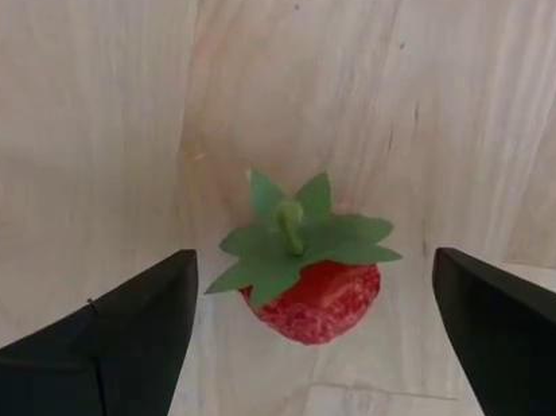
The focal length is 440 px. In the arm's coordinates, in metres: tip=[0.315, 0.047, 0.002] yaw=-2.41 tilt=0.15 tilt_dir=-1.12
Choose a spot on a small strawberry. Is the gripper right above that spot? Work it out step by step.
Small strawberry: at (304, 275)
Going straight down, the gripper lands at: (314, 266)
Gap right in the picture ≈ -0.004 m
Gap up in the picture ≈ 0.003 m
Picture right, in the arm's axes = (cos(yaw), sin(yaw)) = (cos(-2.41), sin(-2.41)) = (-0.744, -0.668)
Picture up, in the arm's axes = (-sin(yaw), cos(yaw)) = (0.668, -0.744)
Move = gap right × picture right + gap up × picture up = -0.004 × (-0.744, -0.668) + 0.003 × (0.668, -0.744) = (0.005, 0.000) m
Target = tip + move = (0.315, 0.047) + (0.005, 0.000) = (0.320, 0.047) m
Distance to move = √(0.005² + 0.000²) = 0.005 m
Lined up (within 0.02 m)? 0.005 < 0.02, so yes
